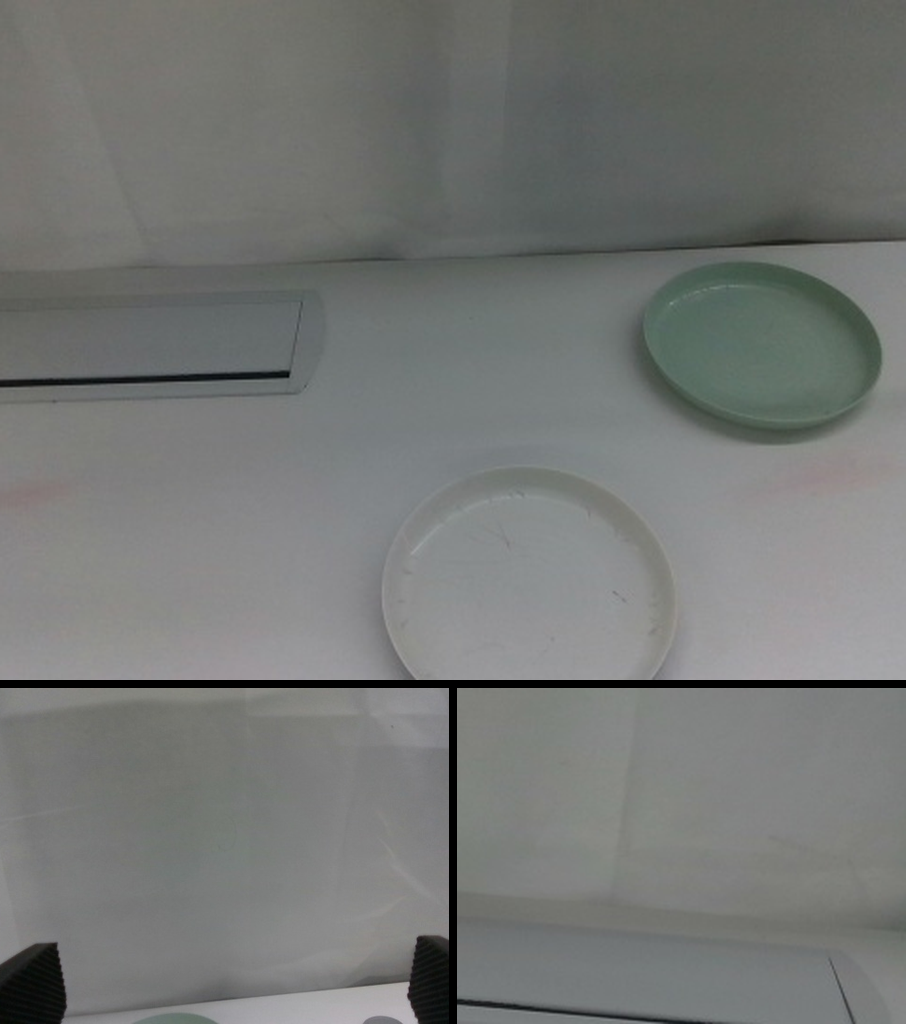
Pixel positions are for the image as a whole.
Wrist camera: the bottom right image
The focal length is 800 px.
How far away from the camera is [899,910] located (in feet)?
1.940

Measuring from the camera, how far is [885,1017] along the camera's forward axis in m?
0.478

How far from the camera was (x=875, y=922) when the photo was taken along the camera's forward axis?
59.5cm

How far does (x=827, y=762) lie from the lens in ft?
1.753

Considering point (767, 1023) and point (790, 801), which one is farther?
point (790, 801)

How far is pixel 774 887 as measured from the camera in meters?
0.579

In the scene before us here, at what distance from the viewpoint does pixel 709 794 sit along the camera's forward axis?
54.2 centimetres

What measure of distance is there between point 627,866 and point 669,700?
126 millimetres

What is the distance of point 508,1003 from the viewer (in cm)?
44.8

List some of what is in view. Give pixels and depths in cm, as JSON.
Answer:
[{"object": "panel", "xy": [600, 982], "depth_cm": 47.7}]

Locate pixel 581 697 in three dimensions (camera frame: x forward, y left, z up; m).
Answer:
(0.508, 0.064, 0.102)

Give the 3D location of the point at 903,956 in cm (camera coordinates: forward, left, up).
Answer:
(54.9, -14.7, -6.7)

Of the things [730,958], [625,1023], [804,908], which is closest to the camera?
[625,1023]

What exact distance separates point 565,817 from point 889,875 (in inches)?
9.10

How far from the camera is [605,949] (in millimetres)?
514

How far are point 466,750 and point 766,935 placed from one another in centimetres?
24.1

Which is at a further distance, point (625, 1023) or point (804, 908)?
point (804, 908)

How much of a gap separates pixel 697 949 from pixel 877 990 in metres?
0.113
